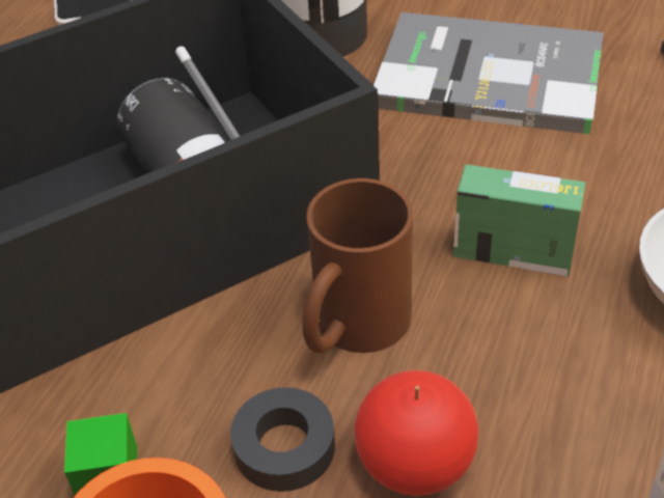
| the spot at x=32, y=242 distance from viewpoint | 0.60 meters |
| the spot at x=321, y=142 distance from viewpoint | 0.68 meters |
| the spot at x=234, y=36 distance from viewpoint | 0.83 meters |
| the pencil at x=206, y=92 distance from viewpoint | 0.74 meters |
| the spot at x=167, y=284 distance from viewpoint | 0.68 meters |
